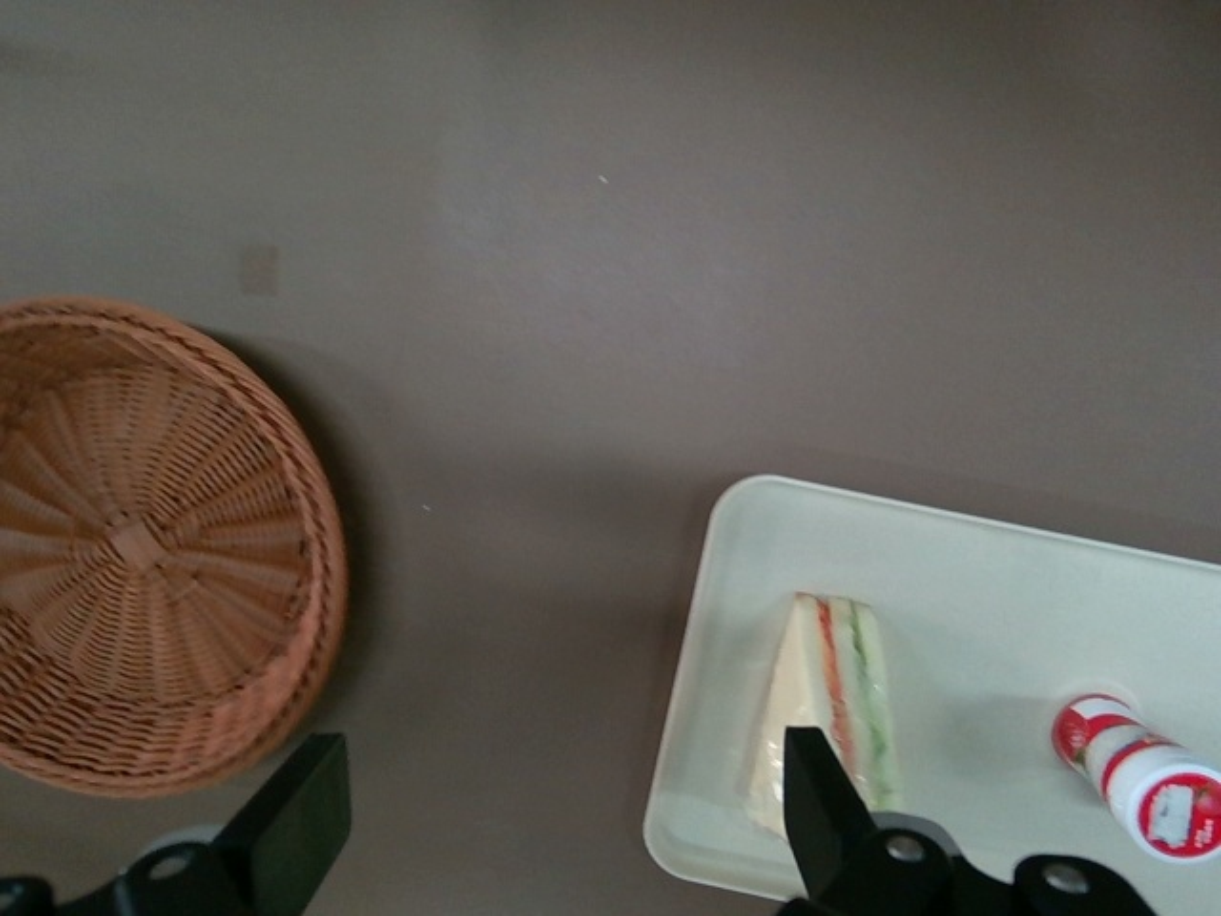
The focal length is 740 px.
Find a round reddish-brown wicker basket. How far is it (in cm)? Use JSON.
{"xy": [176, 571], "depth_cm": 46.0}
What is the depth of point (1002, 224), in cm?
41.4
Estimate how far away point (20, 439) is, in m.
0.459
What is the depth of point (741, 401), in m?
0.438
